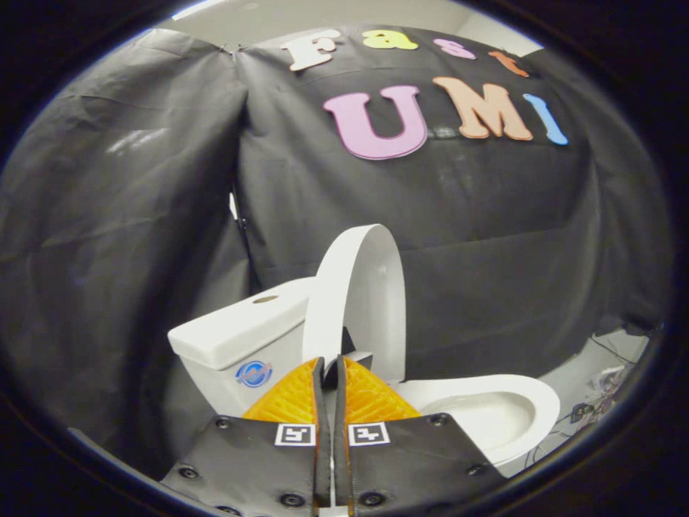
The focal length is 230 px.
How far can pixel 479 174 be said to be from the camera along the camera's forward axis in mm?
613

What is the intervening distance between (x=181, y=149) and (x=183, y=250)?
315mm

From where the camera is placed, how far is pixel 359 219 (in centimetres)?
68.7

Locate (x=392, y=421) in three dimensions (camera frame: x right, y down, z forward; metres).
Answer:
(0.018, 0.066, 0.063)

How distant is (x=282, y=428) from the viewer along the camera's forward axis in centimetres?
5.8

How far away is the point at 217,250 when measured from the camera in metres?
0.548

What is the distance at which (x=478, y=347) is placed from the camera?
67.3 centimetres

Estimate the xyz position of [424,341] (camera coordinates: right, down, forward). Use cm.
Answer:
(26.6, 30.9, 69.7)

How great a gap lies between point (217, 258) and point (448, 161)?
737mm

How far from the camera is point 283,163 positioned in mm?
689

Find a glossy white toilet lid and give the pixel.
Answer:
(367,295)

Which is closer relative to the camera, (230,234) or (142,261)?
(142,261)

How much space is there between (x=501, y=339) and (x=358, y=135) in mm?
934

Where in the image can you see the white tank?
(237, 332)

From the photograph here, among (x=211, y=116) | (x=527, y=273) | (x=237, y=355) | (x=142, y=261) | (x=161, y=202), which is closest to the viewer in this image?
(x=237, y=355)

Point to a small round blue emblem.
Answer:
(252, 375)

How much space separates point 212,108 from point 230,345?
0.819 meters

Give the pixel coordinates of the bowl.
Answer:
[502, 408]

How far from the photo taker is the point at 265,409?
0.075m

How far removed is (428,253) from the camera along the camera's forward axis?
26.62 inches

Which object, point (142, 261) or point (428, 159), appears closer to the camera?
point (142, 261)
